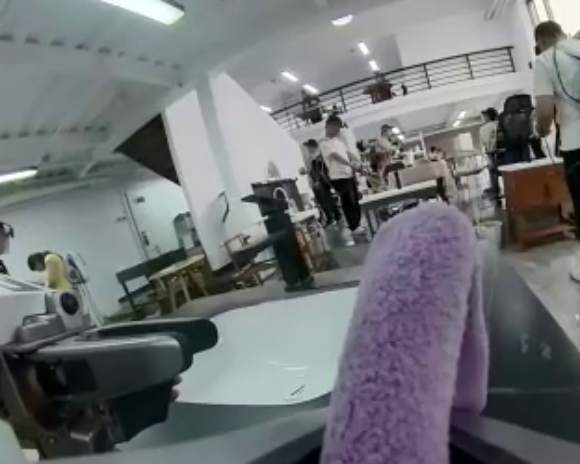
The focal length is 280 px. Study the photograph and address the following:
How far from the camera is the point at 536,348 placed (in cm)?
16.2

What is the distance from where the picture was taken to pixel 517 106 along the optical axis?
2.050 meters

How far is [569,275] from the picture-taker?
127.5 cm

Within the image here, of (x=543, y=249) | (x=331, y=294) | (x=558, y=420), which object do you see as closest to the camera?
(x=558, y=420)

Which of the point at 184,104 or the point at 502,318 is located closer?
the point at 502,318

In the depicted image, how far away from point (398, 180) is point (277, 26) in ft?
6.818

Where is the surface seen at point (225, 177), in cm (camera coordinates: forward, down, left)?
(343.0, -63.6, 75.7)

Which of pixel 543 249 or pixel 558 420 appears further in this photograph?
pixel 543 249

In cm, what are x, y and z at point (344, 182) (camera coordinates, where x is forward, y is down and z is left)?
(346.2, -62.1, -65.5)

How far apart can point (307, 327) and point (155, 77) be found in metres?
3.783

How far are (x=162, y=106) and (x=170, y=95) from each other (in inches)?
10.91

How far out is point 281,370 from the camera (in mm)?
321

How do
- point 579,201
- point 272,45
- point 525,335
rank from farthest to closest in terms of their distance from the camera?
point 272,45, point 579,201, point 525,335

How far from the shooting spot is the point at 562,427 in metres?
0.090

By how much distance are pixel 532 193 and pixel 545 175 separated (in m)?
0.202

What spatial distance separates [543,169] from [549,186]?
0.524 feet

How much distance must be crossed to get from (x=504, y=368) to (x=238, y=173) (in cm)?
347.5

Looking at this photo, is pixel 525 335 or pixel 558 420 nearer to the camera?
pixel 558 420

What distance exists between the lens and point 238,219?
11.472ft

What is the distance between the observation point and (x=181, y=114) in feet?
13.421

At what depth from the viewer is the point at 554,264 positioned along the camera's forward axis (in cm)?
149.4

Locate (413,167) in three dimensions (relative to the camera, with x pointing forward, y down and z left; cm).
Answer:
(264.2, -68.5, -121.0)

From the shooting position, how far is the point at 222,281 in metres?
3.763
